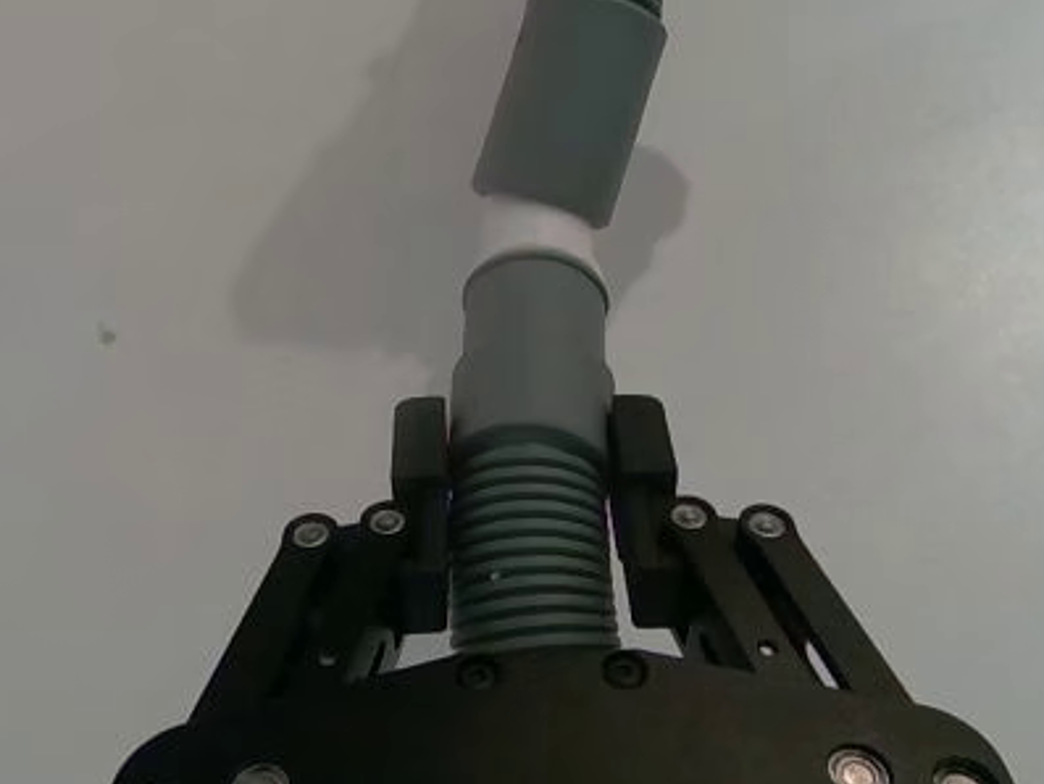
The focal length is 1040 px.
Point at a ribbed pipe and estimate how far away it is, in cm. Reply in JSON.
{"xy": [532, 553], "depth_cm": 15.2}
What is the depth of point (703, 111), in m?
0.328
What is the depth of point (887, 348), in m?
0.284
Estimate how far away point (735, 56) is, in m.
0.335
